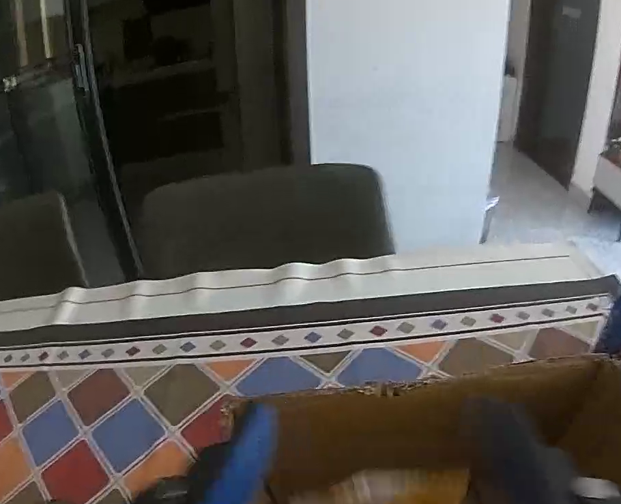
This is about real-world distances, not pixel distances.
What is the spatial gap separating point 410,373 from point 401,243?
107.2 centimetres

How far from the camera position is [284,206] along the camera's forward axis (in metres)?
0.58

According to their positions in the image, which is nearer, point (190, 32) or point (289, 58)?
point (289, 58)

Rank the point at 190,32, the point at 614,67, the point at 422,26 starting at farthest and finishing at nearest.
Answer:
the point at 190,32, the point at 614,67, the point at 422,26

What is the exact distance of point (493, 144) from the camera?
4.093 ft

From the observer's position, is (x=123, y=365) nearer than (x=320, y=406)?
No

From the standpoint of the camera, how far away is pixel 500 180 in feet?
8.36

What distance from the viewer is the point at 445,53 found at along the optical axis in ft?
3.57

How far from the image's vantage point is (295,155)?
49.17 inches

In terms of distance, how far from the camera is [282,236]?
1.927 feet

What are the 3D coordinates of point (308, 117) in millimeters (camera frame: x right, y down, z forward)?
(-16, -392, 1184)

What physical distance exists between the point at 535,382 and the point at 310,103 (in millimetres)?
1088

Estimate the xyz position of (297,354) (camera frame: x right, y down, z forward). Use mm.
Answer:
(-15, 107, 430)

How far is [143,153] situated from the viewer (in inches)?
120.60

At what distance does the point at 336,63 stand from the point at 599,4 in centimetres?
193.6

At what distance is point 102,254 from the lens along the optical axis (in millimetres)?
1534

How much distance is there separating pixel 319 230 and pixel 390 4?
0.81 meters

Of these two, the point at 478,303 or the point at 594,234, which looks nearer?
the point at 478,303

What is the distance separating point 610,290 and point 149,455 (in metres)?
0.59

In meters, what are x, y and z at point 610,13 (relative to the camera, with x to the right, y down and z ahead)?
(1.584, -1.430, 1.632)

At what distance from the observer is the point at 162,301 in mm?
528

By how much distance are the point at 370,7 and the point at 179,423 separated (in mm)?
1099

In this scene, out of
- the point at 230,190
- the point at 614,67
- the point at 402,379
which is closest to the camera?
the point at 402,379
